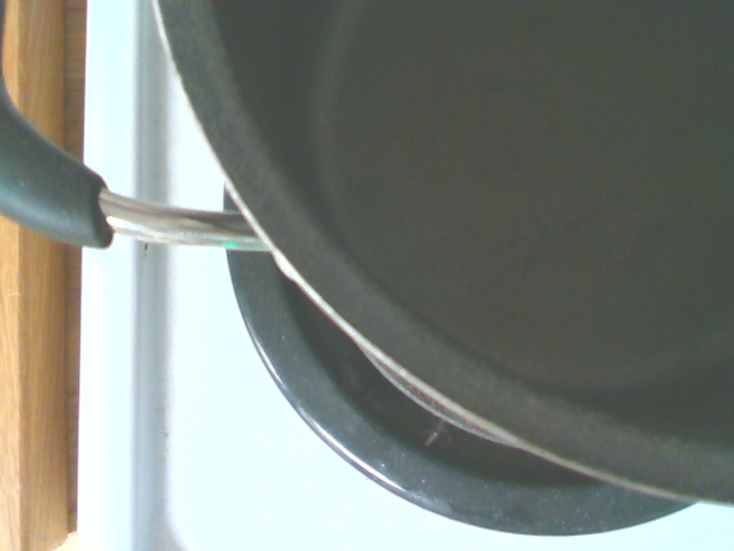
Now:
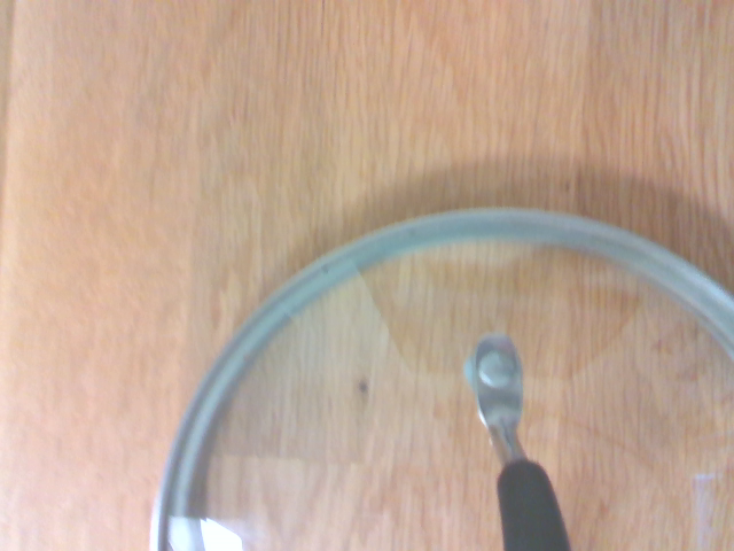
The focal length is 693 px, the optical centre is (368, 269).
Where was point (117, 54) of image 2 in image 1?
out of view
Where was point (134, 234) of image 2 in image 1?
out of view
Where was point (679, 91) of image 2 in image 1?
out of view
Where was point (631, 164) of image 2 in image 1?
out of view
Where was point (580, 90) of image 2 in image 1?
out of view
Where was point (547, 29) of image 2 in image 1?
out of view
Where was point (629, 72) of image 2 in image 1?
out of view
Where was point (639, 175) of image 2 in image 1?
out of view
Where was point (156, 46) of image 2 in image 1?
out of view
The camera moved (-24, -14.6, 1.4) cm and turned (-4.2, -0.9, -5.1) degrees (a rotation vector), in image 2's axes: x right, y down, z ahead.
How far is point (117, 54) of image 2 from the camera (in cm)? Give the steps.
Match in image 1: out of view, so can't triangulate
Depth ≈ 18.1 cm
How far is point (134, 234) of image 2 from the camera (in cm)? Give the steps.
Match in image 1: out of view, so can't triangulate
Depth ≈ 18.3 cm
